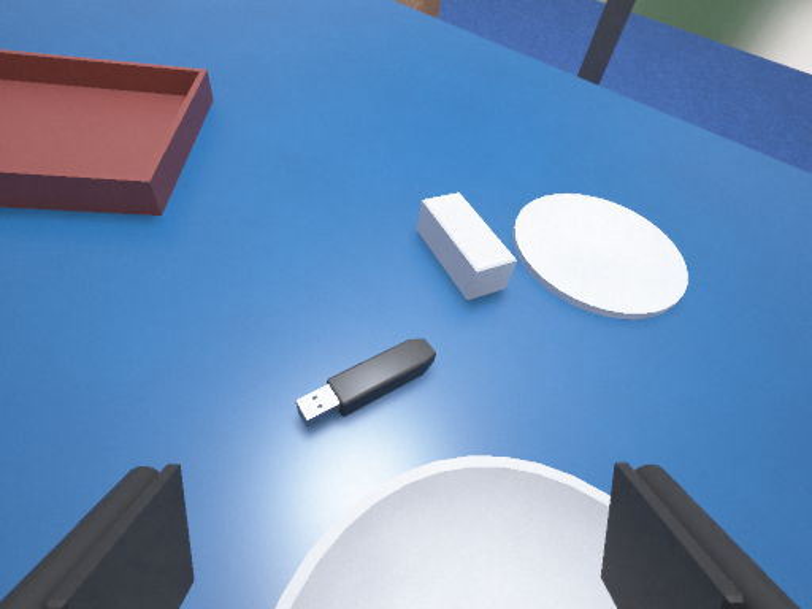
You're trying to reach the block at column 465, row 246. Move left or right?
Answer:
right
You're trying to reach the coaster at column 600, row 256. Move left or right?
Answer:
right
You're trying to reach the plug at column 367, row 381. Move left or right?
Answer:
left
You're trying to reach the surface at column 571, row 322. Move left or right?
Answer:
right
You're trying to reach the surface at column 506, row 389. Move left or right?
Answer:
right
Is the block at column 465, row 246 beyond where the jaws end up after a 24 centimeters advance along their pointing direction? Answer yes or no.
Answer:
no
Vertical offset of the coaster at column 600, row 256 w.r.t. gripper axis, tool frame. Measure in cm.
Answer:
2.9 centimeters up
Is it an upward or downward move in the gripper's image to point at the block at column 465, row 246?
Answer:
up
